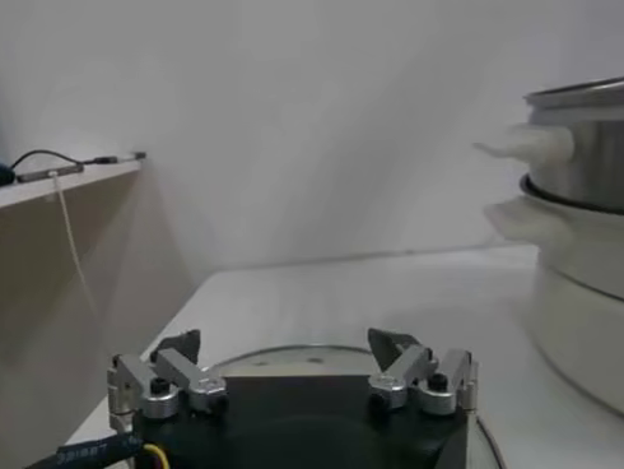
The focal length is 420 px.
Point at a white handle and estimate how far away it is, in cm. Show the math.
Position in the image: (538, 145)
Opposite edges: (474, 145), (573, 145)
Size in pixels = 573 - 474 = 99 px
True size ≈ 6.8 cm
Depth = focal length × true size / size in pixels = 420 × 6.8 / 99 = 28.8 cm
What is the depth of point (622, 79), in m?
0.391
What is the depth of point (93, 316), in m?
0.844
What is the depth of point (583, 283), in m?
0.284
